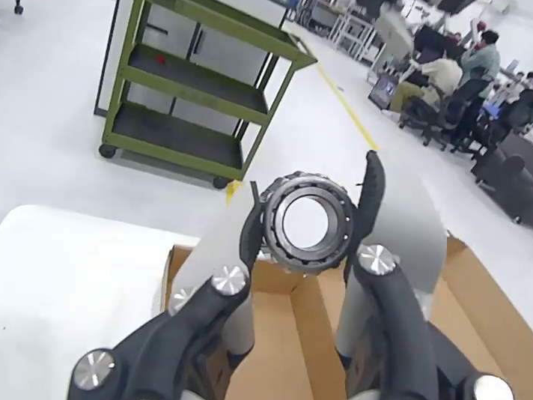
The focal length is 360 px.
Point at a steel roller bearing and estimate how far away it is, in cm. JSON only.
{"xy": [321, 256], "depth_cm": 12.0}
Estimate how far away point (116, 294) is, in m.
0.467
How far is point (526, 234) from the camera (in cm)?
293.8
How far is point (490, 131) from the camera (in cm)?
364.9
